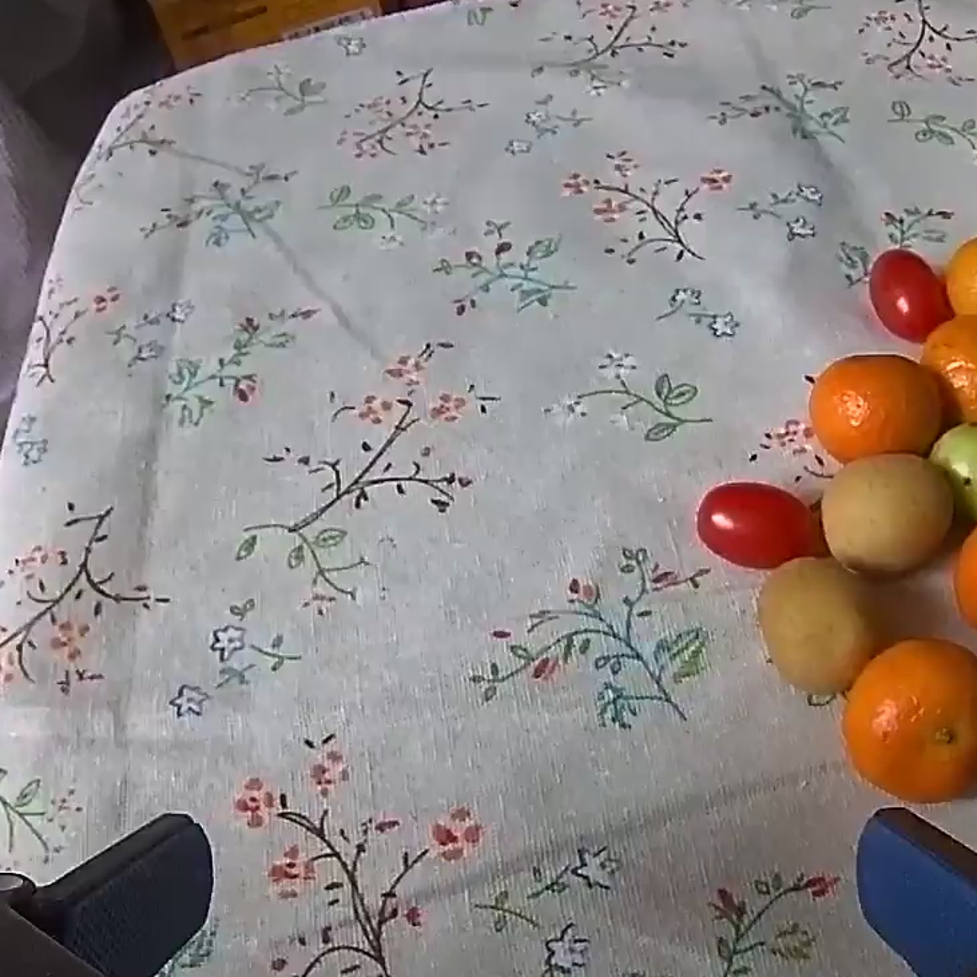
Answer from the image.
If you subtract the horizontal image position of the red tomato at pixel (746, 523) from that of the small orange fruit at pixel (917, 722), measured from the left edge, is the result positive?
yes
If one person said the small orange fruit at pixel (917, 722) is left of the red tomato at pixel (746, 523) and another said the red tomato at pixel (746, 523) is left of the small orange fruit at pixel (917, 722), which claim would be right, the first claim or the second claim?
the second claim
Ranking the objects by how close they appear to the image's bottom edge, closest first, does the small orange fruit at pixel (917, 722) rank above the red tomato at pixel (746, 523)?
yes
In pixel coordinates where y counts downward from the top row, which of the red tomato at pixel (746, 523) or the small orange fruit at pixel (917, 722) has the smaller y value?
the red tomato
